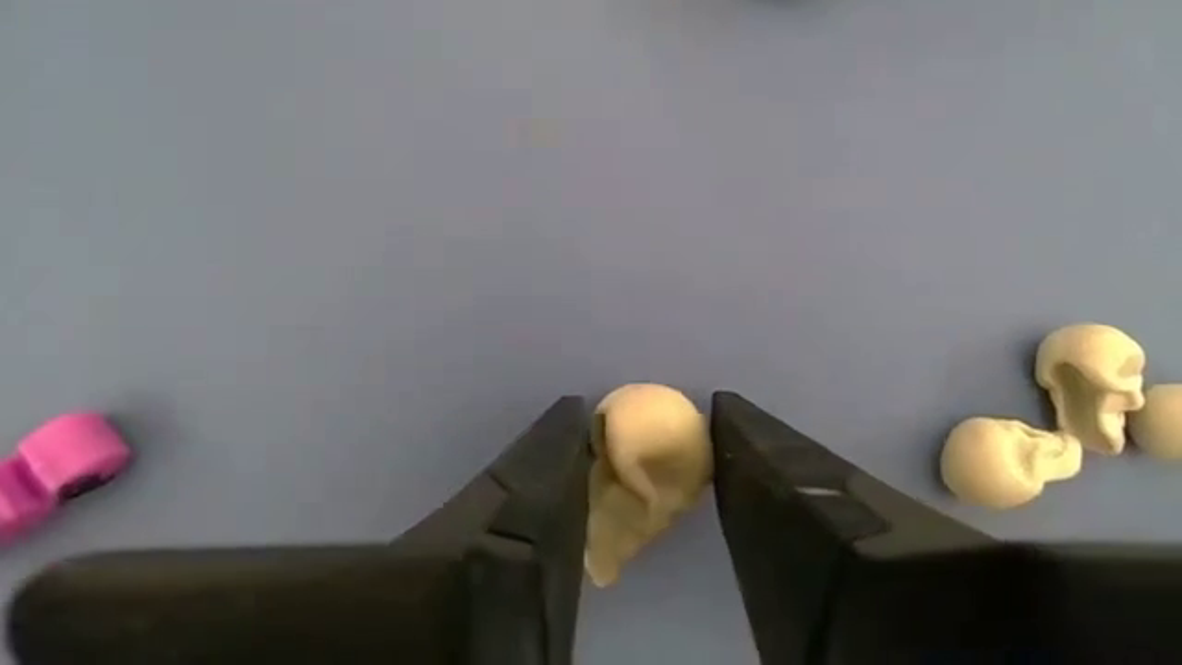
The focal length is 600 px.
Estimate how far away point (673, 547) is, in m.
0.109
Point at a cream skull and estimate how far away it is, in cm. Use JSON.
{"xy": [651, 436], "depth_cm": 9.5}
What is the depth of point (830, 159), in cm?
11.7
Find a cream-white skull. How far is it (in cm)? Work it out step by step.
Pixel: (1090, 362)
Edges: (1089, 324), (1089, 449)
Size in the image = 449 - 324 = 125 px
Physical size ≈ 2.4 cm
Distance from the camera = focal length * physical size / size in the image = 600 * 2.4 / 125 = 11.5 cm
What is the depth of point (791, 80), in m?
0.117
